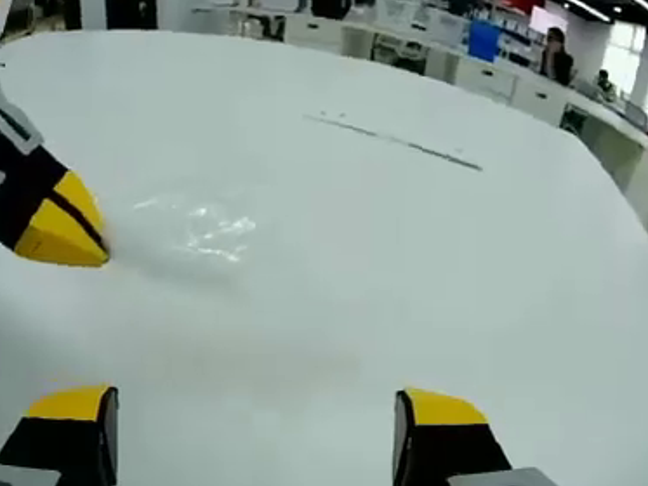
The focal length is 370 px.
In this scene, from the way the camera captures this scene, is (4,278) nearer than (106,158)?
Yes

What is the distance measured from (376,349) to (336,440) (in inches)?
2.85

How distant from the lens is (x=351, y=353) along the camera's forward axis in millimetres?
237

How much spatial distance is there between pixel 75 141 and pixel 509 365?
20.94 inches

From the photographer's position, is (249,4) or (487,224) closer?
(487,224)

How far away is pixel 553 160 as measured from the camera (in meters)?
0.655

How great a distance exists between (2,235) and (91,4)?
2872 mm

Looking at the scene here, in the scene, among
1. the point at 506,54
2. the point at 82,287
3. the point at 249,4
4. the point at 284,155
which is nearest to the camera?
the point at 82,287

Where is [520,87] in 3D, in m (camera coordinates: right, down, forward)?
(1.309, -0.933, 1.949)

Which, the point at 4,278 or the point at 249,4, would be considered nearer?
the point at 4,278

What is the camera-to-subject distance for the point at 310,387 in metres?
0.211

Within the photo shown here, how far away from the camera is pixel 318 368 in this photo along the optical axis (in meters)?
0.223

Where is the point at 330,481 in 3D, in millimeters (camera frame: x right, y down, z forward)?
(10, 129, 168)

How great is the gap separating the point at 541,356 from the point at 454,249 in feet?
0.457

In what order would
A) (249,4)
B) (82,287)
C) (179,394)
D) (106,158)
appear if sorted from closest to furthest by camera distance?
(179,394) → (82,287) → (106,158) → (249,4)

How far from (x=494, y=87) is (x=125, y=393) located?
2.430 m

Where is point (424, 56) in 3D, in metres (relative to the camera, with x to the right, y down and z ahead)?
(1.181, -1.974, 3.511)

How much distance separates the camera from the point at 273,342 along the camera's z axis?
0.760ft

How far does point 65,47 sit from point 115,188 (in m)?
0.975

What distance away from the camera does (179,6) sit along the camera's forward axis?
2.074 m

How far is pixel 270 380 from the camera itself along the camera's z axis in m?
0.209

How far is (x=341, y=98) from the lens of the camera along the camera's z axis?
0.659m

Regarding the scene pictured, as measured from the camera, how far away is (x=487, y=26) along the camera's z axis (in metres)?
1.888
